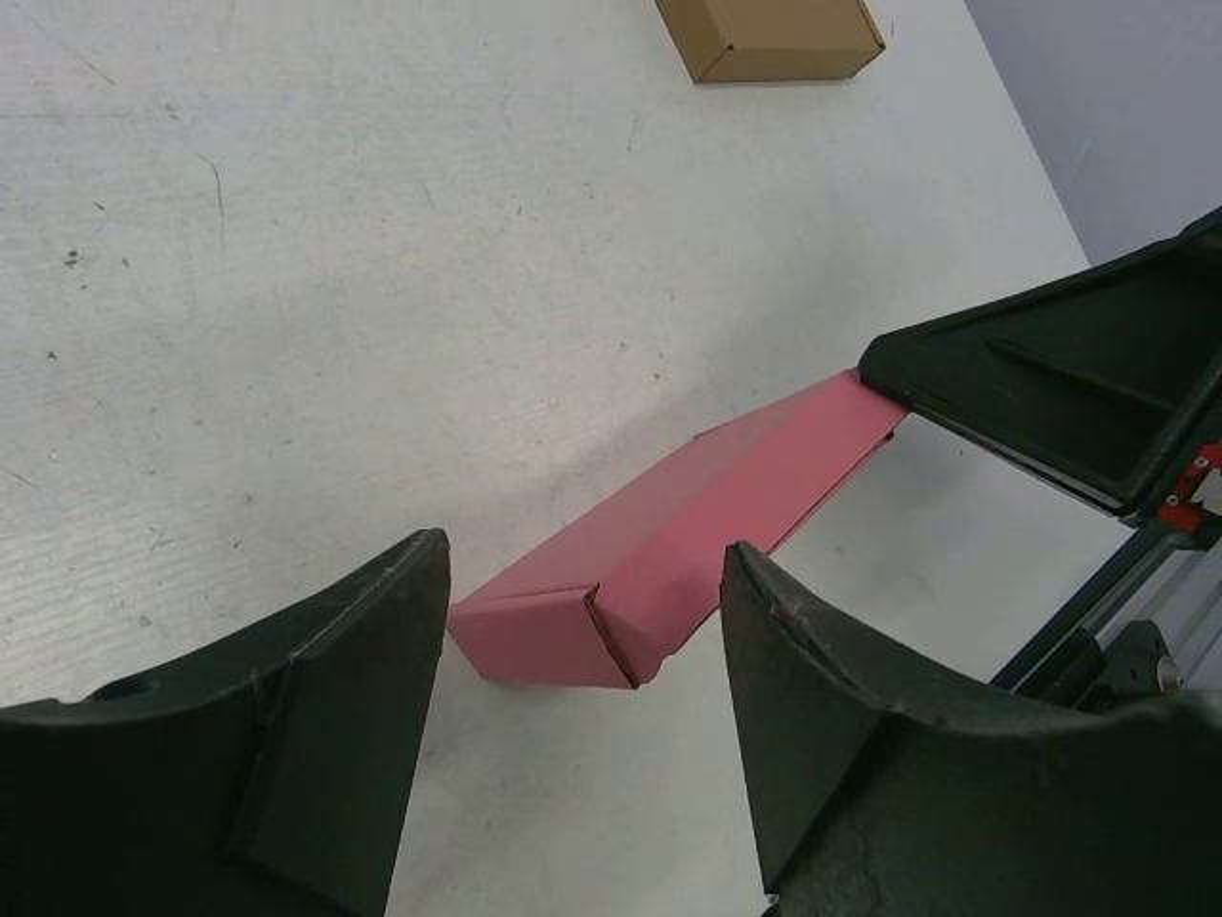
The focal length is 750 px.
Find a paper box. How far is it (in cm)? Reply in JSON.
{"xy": [613, 593], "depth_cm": 16.2}
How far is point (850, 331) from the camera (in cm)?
36.8
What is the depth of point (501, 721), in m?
0.229
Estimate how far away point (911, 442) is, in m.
0.371
